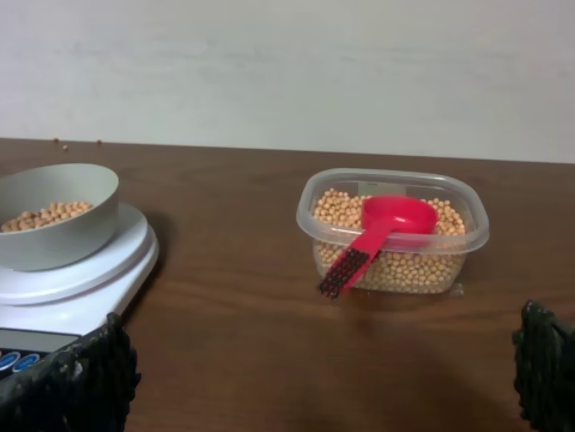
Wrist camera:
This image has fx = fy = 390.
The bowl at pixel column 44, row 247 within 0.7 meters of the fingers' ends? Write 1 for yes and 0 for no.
1

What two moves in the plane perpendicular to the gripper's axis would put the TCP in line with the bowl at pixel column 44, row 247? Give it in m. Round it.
The in-plane displacement from the gripper axis to the bowl at pixel column 44, row 247 amounts to 0.20 meters left and 0.07 meters down.

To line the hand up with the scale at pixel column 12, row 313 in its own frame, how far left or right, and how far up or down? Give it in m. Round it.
The alignment correction needed for the scale at pixel column 12, row 313 in the gripper's own frame is 0.23 meters left and 0.12 meters down.

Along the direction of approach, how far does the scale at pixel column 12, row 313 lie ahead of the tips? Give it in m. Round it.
Projected onto the approach axis, the distance from the fingertips to the scale comes to 0.16 meters.

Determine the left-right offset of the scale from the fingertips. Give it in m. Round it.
Centering the tool tip on the scale calls for a sideways translation of 0.23 meters left.

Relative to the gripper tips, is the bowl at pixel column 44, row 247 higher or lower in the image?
The bowl at pixel column 44, row 247 is higher in the image.

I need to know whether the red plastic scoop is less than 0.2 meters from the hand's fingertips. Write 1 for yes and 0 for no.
0

